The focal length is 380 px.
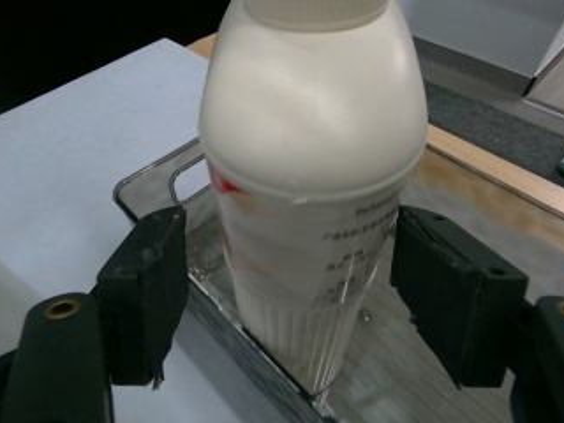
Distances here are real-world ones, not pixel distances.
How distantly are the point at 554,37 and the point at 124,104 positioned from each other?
4.760 ft

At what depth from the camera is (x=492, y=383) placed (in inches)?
3.02

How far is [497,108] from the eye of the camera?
1.40 m

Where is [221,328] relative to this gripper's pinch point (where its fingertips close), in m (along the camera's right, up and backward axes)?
(-0.032, -0.052, -0.077)

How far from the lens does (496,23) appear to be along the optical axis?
53.23 inches

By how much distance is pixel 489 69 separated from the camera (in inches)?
56.98

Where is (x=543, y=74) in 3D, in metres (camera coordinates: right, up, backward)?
(0.956, 0.502, -1.462)

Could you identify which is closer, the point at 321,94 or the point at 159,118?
the point at 321,94

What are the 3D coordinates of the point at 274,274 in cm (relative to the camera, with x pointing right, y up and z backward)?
(-0.3, -1.8, -11.2)

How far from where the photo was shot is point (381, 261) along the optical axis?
0.865ft

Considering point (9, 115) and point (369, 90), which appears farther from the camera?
point (9, 115)

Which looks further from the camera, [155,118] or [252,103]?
[155,118]

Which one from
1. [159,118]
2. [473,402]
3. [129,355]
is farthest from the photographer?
[159,118]

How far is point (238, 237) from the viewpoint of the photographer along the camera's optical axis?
4.18 inches

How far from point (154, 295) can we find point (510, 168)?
13.68 inches

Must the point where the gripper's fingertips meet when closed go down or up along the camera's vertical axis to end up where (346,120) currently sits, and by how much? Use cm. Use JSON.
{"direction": "up", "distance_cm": 2.5}

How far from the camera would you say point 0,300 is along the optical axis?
168mm

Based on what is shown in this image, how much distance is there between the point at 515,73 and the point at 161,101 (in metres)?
1.45

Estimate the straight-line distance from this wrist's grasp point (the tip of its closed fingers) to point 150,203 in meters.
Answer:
0.12

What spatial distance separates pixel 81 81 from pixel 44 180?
5.93 inches

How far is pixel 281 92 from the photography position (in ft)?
0.27

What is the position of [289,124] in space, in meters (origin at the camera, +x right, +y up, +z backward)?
(0.001, 0.018, -0.081)

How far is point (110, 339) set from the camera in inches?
2.72

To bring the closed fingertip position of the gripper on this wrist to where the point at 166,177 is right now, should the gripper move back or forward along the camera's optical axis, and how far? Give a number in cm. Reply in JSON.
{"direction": "forward", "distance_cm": 11.1}

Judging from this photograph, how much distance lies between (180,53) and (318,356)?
39.8 centimetres

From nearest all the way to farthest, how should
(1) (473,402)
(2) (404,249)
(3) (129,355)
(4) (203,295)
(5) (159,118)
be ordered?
(3) (129,355) → (2) (404,249) → (4) (203,295) → (1) (473,402) → (5) (159,118)

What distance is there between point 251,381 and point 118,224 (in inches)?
6.06
